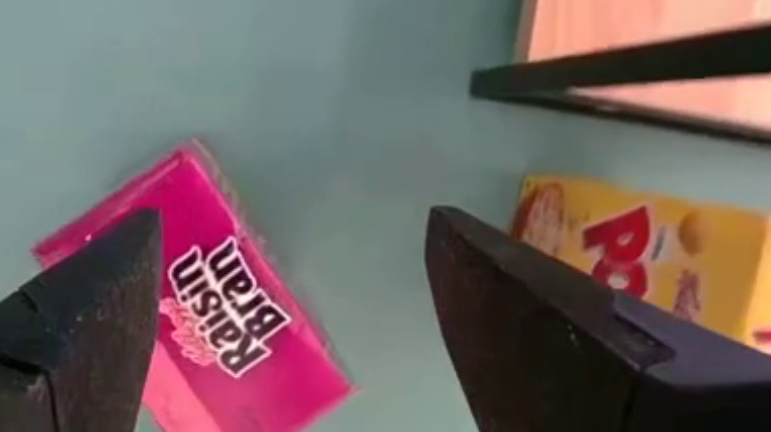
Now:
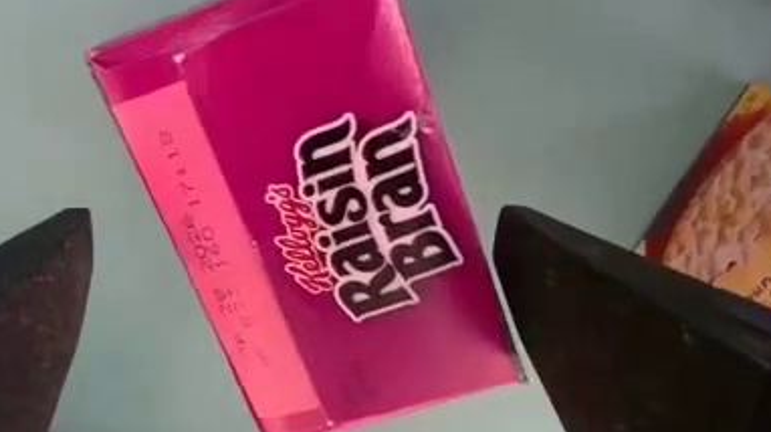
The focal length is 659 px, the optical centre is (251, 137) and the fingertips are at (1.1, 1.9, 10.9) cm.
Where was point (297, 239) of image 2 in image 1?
[185, 331]
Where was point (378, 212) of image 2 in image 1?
[229, 302]
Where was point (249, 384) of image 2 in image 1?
out of view
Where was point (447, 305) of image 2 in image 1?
[289, 351]
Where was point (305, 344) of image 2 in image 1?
[209, 403]
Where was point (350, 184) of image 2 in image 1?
[207, 288]
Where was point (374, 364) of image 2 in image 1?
[256, 406]
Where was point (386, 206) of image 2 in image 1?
[232, 297]
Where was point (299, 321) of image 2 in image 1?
[200, 388]
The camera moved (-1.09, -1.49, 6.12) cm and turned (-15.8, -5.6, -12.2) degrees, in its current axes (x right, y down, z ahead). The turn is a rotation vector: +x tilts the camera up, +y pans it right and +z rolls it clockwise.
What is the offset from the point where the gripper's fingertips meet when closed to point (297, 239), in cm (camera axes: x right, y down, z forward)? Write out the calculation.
In image 1: (185, 331)
Lens distortion: small
Without the rotation = (185, 331) rotated by (15.8, 5.6, 12.2) degrees = (232, 134)
Parallax in y = 134 − 239 = -105 px
Pixels from centre = 134 − 137 = -3 px
Depth = (focal length × move down − pixels from centre × move ahead) ÷ parallax = (659 × (-1.49) − (-3) × 6.12) ÷ (-105) = (-981.91 − (-18.36)) ÷ (-105) = -963.55 ÷ (-105) = 9.2 cm
Right of the camera = (x − centre x) × depth ÷ focal length = (297 − 251) × 9.2 ÷ 659 = 0.6 cm
Down from the camera = (y − centre y) × depth ÷ focal length = (239 − 137) × 9.2 ÷ 659 = 1.4 cm
Offset = (right, down, depth) − fingertips = (0.6, 1.4, 9.2) − (1.1, 1.9, 10.9) = (-0.5, -0.5, -1.7) cm
Would the fingertips close on that exact spot? maybe
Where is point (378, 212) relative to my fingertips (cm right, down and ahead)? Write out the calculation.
In image 1: (229, 302)
Lens distortion: small
Without the rotation = (229, 302) rotated by (15.8, 5.6, 12.2) degrees = (279, 117)
Parallax in x = 279 − 378 = -99 px
Pixels from centre = 279 − 251 = 28 px
Depth = (focal length × move right − pixels from centre × move ahead) ÷ parallax = (659 × (-1.09) − 28 × 6.12) ÷ (-99) = (-718.31 − 171.36) ÷ (-99) = -889.67 ÷ (-99) = 9.0 cm
Right of the camera = (x − centre x) × depth ÷ focal length = (378 − 251) × 9.0 ÷ 659 = 1.7 cm
Down from the camera = (y − centre y) × depth ÷ focal length = (212 − 137) × 9.0 ÷ 659 = 1.0 cm
Offset = (right, down, depth) − fingertips = (1.7, 1.0, 9.0) − (1.1, 1.9, 10.9) = (0.6, -0.9, -1.9) cm
Would the fingertips close on that exact spot? maybe
